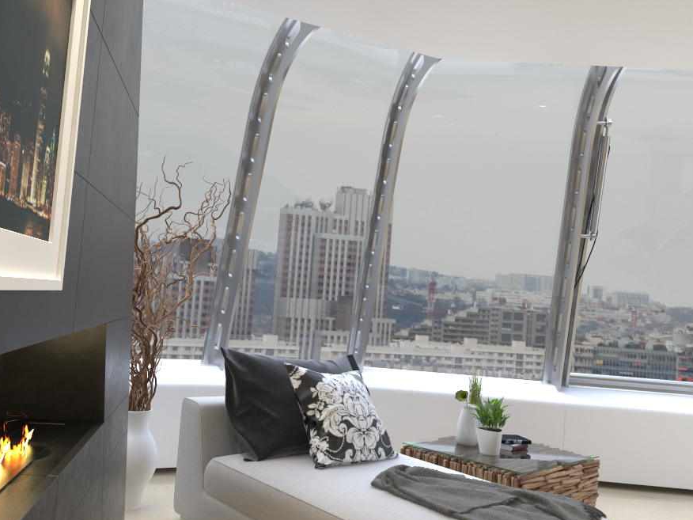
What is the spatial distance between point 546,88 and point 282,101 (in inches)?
80.3

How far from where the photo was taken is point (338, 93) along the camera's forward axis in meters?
5.38

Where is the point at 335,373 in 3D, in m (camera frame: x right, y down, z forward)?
(-0.07, 0.67, 4.18)

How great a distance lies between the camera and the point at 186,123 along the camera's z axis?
4.97 metres

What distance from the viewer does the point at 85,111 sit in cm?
190

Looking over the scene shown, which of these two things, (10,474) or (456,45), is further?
(456,45)

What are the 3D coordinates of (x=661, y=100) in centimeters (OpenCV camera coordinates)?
(241, -123, 544)

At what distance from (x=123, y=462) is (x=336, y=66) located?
3172 millimetres

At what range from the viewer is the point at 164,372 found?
199 inches

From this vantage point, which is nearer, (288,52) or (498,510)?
(498,510)

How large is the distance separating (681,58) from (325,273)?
300cm

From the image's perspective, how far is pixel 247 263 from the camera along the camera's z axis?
549 centimetres

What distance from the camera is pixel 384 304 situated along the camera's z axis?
6.07m

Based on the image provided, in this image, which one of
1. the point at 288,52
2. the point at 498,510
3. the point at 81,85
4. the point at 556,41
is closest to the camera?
the point at 81,85

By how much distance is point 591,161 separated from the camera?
558 cm

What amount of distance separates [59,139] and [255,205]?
11.4 ft

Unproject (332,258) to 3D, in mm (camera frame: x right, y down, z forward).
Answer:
(-116, -13, 5827)

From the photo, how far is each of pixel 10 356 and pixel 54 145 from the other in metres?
1.34

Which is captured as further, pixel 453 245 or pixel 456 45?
pixel 453 245

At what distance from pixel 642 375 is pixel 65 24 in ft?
18.7

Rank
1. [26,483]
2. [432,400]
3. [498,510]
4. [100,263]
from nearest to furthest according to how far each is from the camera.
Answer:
[26,483], [100,263], [498,510], [432,400]

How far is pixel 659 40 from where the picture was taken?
13.2ft

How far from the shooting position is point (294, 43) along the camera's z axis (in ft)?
15.4
